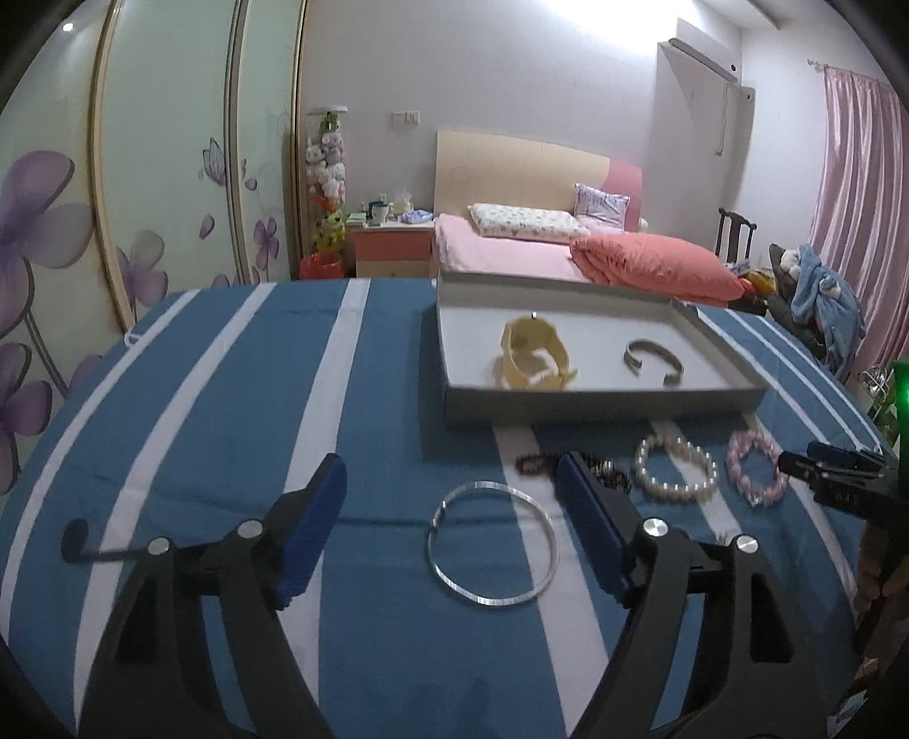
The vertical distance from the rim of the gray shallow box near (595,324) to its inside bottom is 33 mm.
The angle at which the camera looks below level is 35 deg.
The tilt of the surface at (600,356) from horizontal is 1 deg.
